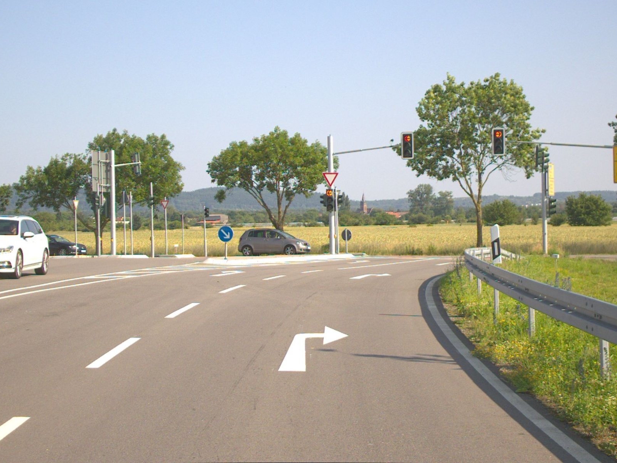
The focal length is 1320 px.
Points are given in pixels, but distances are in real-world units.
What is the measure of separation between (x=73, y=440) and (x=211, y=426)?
1.11 meters

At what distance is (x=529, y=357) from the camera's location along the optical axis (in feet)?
44.8

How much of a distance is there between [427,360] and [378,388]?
2.22 metres

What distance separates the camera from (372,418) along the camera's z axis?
31.8 ft

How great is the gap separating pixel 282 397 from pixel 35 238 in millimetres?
20720

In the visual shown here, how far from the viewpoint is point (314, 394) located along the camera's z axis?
35.6 ft

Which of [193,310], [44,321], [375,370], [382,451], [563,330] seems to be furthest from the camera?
[193,310]

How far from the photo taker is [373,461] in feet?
26.5

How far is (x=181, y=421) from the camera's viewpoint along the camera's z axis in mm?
9493

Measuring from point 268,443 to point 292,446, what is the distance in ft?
0.63

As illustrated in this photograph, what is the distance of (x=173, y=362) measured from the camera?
13047 mm

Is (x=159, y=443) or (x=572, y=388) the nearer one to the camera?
(x=159, y=443)

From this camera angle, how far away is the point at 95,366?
505 inches

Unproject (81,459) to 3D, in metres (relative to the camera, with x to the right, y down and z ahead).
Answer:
(-1.37, 1.37, 7.95)

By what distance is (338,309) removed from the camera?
20.7m

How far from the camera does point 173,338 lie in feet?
50.9

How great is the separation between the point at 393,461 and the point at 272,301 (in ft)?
45.6

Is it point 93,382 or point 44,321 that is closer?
point 93,382

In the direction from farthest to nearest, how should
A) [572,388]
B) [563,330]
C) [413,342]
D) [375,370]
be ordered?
1. [413,342]
2. [563,330]
3. [375,370]
4. [572,388]

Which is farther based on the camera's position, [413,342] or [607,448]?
[413,342]

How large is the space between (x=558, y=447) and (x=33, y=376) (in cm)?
527

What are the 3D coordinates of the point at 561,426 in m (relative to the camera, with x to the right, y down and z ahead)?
(1.80, 1.38, 9.43)

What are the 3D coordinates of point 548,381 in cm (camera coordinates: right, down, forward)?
(204, 126, 1124)
